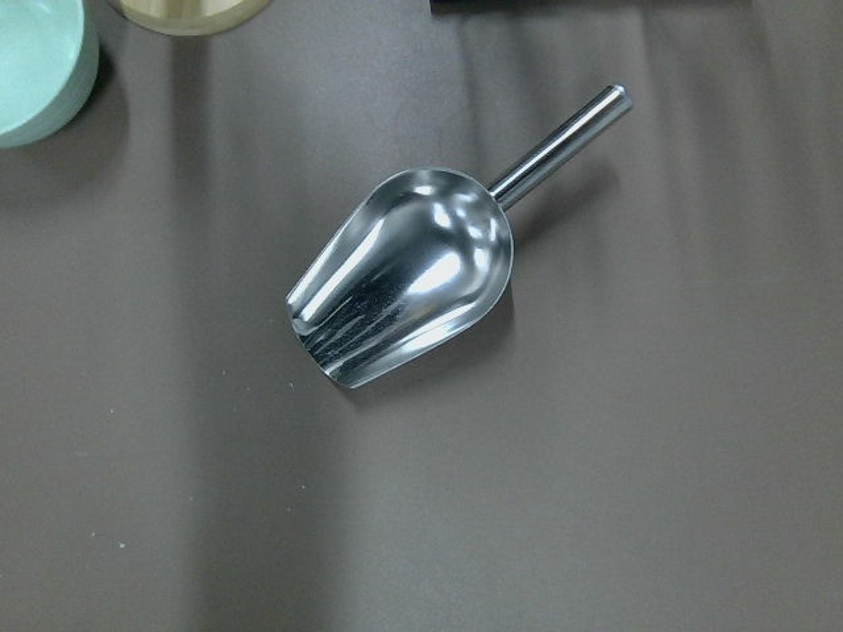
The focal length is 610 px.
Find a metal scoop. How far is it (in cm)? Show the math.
Pixel: (416, 266)
Endpoints: (409, 170), (510, 264)
Apparent size = sqrt((510 - 409)**2 + (264 - 170)**2) = 138 px
True size ~ 7.9 cm
Distance = focal length * true size / apparent size = 610 * 7.9 / 138 = 34.9 cm
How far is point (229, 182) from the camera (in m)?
0.392
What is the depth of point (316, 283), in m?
0.358
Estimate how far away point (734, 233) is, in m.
0.379
